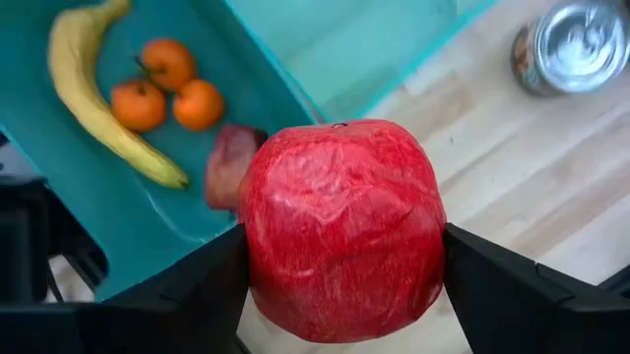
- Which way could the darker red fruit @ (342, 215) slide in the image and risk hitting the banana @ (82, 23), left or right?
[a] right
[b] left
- [b] left
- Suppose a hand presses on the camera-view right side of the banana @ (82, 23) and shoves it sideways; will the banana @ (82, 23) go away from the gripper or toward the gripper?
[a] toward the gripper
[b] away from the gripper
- [b] away from the gripper
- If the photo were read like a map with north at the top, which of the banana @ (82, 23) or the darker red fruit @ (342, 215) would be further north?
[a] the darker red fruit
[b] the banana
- [b] the banana
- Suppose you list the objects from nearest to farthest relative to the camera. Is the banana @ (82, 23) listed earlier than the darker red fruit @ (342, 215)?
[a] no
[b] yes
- [a] no
